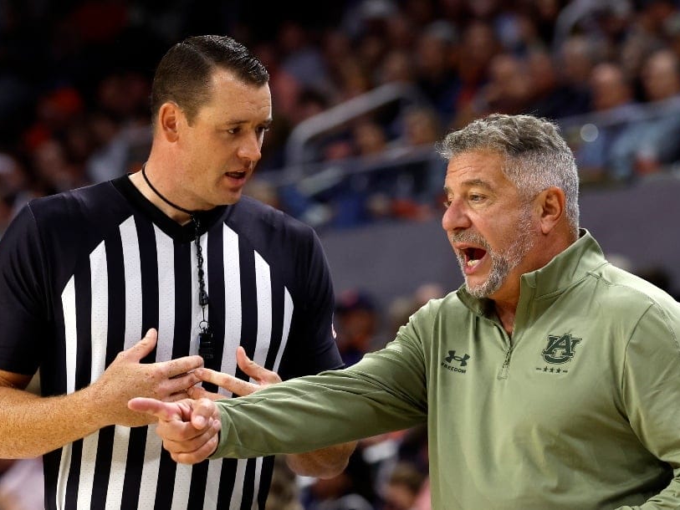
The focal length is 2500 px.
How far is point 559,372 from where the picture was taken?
577 centimetres

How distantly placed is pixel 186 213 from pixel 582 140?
28.1 ft

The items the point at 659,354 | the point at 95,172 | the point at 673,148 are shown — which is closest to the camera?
the point at 659,354

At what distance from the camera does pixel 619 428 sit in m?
5.63

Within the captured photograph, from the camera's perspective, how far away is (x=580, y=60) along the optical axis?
1717 centimetres

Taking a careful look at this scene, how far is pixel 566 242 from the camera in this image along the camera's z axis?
6.30 m

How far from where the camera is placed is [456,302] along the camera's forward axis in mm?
6602

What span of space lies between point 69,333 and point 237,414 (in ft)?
2.20

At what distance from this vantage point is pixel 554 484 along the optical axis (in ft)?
18.5

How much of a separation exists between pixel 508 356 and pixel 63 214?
1.32 meters

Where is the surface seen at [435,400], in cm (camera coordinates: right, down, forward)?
(24, 37, 637)

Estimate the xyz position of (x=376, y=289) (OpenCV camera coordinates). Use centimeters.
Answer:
(27, 25, 1814)

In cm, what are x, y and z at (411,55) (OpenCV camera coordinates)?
(60, -169, 2116)

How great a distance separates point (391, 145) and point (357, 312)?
2759mm

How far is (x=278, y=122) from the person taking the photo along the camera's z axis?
19906 millimetres

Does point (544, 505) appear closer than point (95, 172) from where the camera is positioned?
Yes

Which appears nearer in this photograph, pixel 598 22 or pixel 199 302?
pixel 199 302

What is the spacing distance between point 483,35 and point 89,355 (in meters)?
13.3

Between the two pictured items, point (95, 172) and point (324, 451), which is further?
point (95, 172)

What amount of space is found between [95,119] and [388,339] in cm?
919

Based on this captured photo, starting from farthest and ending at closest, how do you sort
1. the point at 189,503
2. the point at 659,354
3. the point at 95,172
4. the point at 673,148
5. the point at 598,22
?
the point at 95,172 > the point at 598,22 > the point at 673,148 > the point at 189,503 > the point at 659,354

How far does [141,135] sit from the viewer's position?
22.7m

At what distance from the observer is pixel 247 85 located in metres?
6.61
